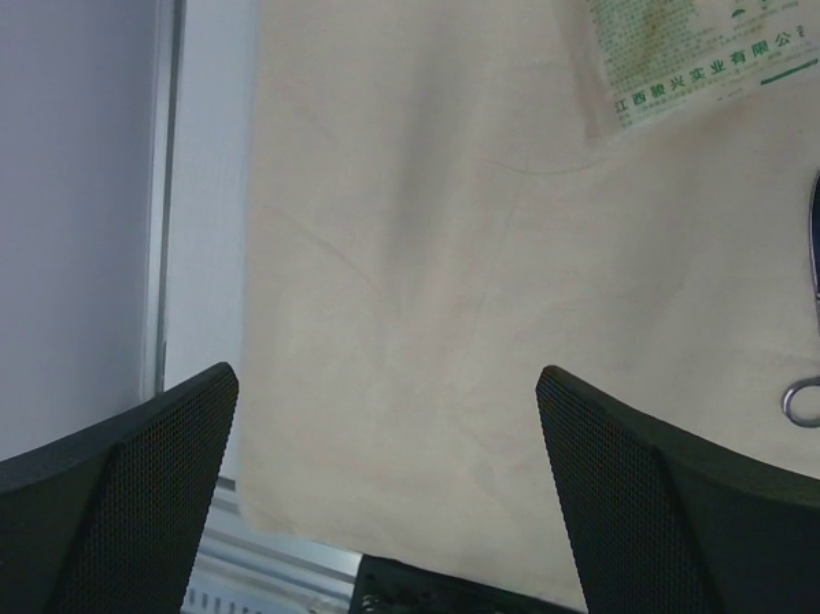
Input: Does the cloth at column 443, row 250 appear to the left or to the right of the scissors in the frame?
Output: Left.
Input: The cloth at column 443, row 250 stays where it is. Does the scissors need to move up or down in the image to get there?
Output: Up.
